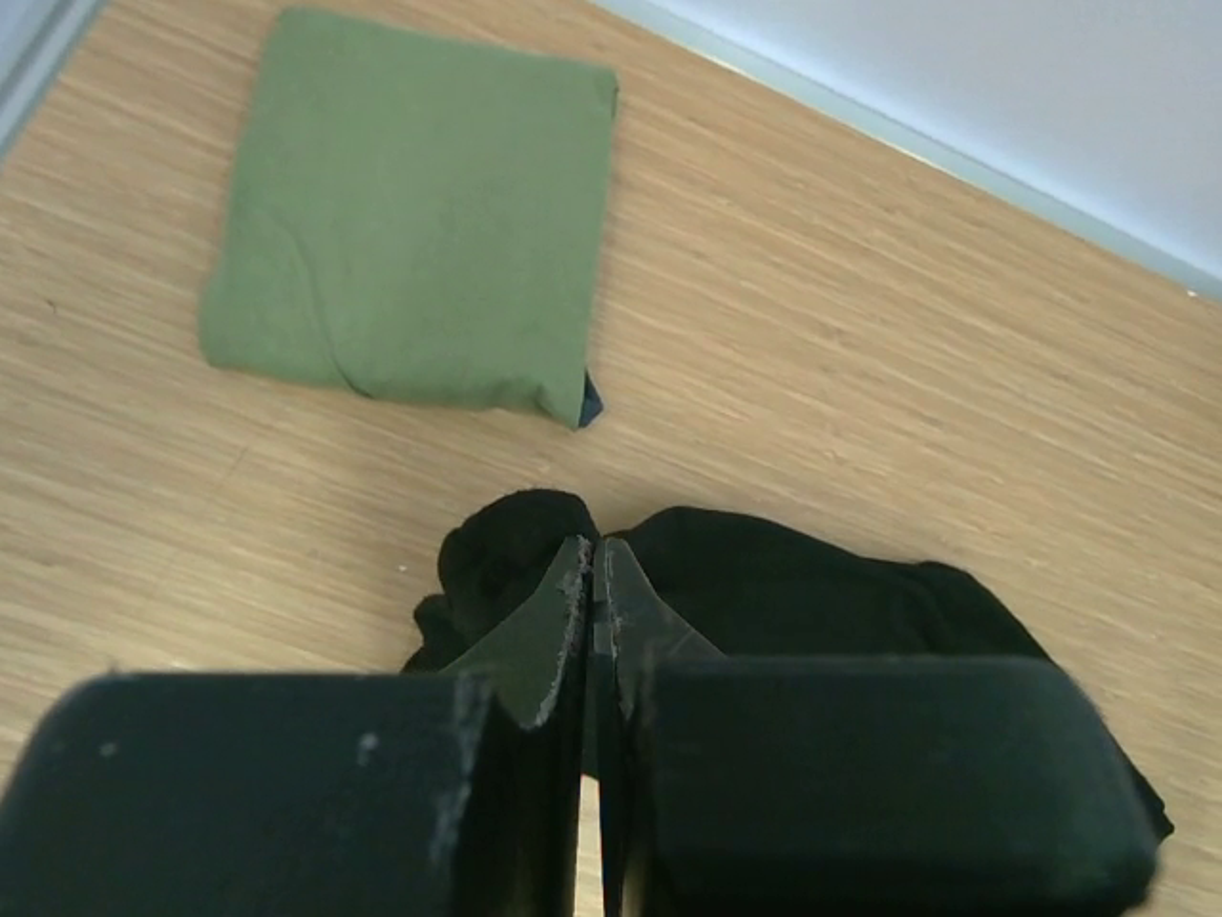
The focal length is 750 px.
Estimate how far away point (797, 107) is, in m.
0.53
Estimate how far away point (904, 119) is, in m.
0.55
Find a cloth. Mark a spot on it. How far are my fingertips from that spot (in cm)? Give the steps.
Where the fingertips would meet: pixel (595, 554), depth ≈ 14.9 cm
Cloth: pixel (409, 253), depth ≈ 41.1 cm
Ahead = object depth - fingertip depth = 41.1 - 14.9 = 26.2 cm
Right of the fingertips ≈ -10.8 cm
Down from the fingertips ≈ -13.3 cm
Total distance = √(ahead² + right² + down²) = √(26.2² + (-10.8)² + (-13.3)²) = 31.3 cm
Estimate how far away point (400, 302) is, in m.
0.40
